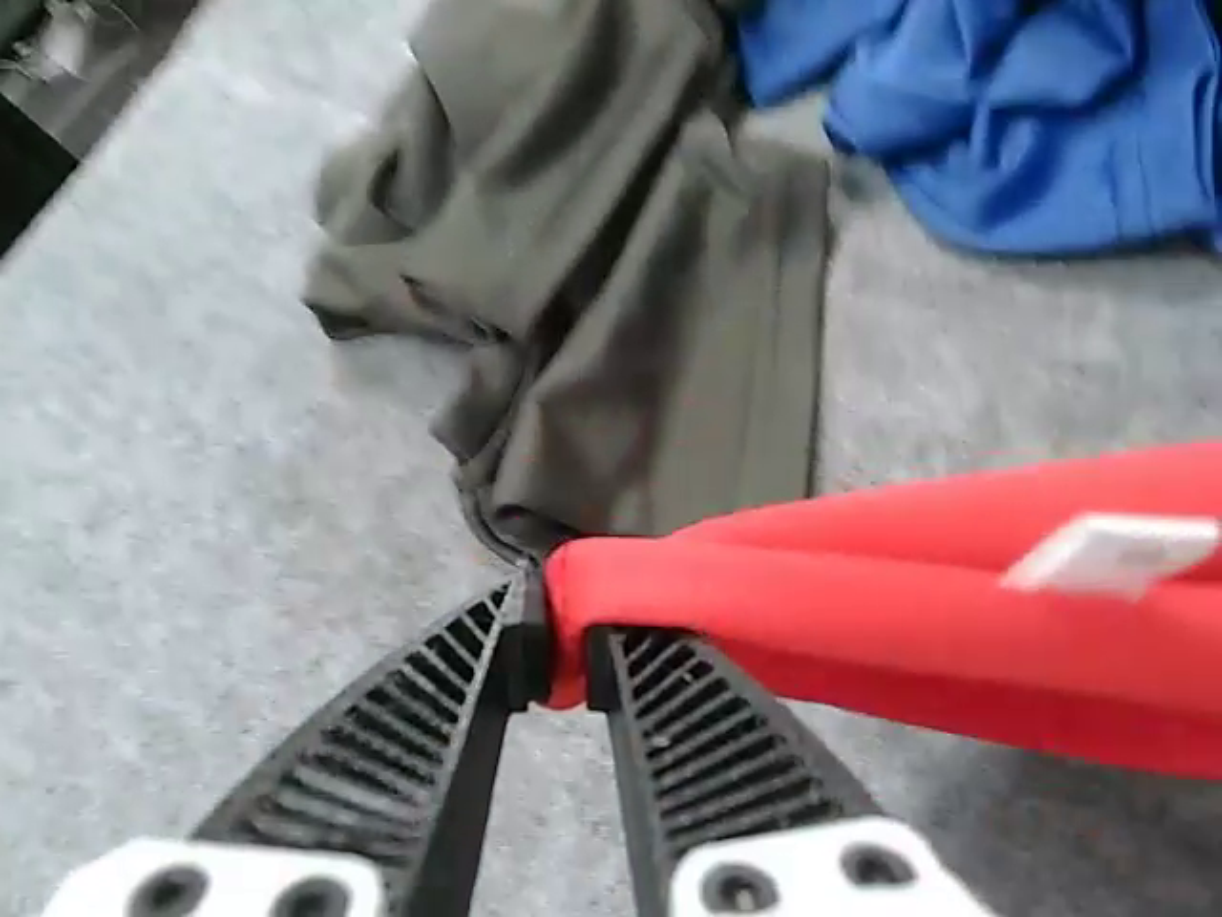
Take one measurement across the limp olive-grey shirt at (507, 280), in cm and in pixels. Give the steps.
Physical size ≈ 14.7 cm
Edge pixels: (308, 280), (825, 280)
Size in pixels = 825 − 308 = 517 px
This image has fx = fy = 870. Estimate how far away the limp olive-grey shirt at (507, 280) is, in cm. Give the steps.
Depth = focal length × physical size ÷ size in pixels = 870 × 14.7 ÷ 517 = 24.7 cm
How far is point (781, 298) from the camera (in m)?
0.234
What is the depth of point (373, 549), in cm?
24.6
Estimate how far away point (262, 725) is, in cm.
23.4
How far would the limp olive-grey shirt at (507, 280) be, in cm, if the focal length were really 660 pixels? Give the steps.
Depth = focal length × physical size ÷ size in pixels = 660 × 14.7 ÷ 517 = 18.8 cm
